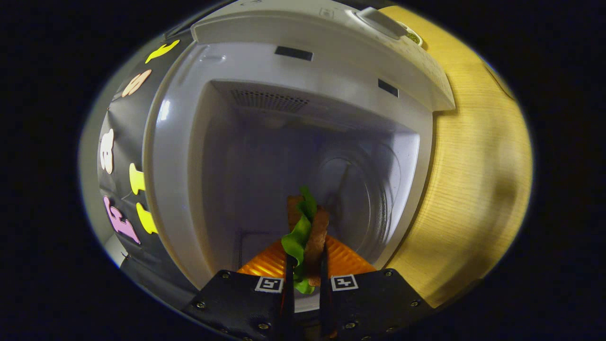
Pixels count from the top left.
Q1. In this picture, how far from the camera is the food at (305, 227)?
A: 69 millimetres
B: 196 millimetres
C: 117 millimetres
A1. C

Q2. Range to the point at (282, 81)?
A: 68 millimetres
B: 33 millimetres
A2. A

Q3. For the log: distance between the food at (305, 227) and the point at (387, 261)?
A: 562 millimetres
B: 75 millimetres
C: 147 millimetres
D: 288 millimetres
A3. C

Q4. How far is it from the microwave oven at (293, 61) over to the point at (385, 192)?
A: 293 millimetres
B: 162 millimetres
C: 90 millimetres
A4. B

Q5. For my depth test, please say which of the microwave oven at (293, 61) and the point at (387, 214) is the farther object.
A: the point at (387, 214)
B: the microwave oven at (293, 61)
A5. A

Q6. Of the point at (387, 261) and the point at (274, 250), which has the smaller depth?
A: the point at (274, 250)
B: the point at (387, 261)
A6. A

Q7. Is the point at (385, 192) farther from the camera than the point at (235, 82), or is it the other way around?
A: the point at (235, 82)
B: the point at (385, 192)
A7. B

